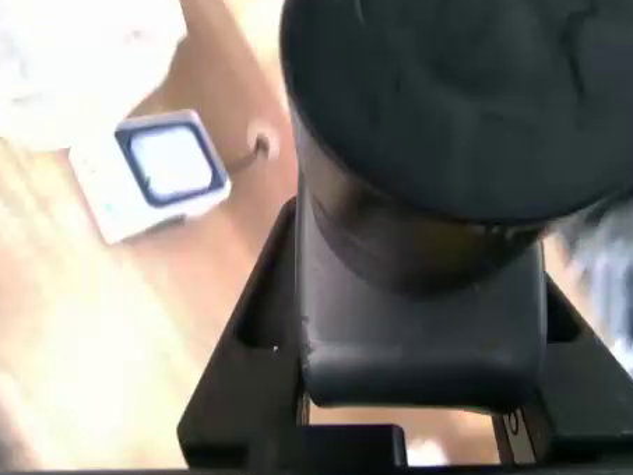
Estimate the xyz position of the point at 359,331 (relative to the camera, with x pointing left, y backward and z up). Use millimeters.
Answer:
(-7, -69, -14)

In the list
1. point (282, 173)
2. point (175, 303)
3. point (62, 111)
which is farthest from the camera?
point (282, 173)

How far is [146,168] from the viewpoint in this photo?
0.398 m

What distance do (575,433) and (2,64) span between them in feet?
1.339

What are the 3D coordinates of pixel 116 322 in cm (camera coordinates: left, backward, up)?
(17.9, -42.3, -7.6)

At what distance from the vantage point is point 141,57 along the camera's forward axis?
40.7cm

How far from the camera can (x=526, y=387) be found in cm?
6.8

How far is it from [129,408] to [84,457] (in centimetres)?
4.8

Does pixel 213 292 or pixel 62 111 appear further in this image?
pixel 213 292

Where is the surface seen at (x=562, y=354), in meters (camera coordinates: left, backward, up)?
(-0.044, -0.079, -0.021)

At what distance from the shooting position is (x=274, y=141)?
2.062 ft

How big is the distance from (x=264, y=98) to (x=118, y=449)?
456mm

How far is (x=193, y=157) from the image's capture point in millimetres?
430

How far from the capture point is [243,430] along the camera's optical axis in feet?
0.232

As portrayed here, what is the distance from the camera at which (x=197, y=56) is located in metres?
0.582

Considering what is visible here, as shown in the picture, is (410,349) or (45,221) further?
(45,221)

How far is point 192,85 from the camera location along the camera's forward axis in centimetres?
56.4

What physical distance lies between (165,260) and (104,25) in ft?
0.778

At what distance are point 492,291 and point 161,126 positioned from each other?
40.3 cm

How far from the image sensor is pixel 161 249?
47.1cm

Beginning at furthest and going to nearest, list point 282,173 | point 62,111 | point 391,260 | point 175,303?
point 282,173
point 175,303
point 62,111
point 391,260

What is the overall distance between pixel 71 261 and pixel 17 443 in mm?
142
